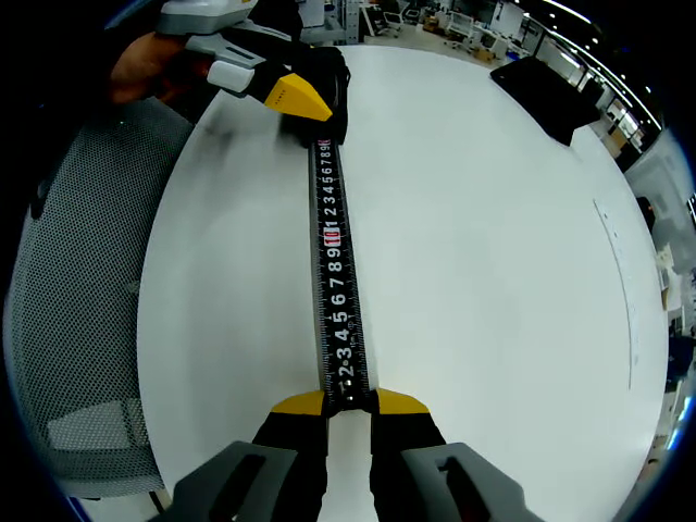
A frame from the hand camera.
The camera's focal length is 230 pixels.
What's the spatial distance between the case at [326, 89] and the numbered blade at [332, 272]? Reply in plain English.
I get 15.7 cm.
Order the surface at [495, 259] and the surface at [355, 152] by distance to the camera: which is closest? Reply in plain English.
Pretty sure it's the surface at [495, 259].
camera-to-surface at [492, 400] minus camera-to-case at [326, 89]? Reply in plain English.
About -2.7 cm.
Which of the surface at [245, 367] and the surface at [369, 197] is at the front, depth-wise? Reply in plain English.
That would be the surface at [245, 367].
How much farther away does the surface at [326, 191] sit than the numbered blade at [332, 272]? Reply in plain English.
About 2.0 cm further away.
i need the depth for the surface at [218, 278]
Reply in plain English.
That's 15.0 cm.
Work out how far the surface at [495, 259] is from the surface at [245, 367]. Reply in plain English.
Close to 19.4 cm.
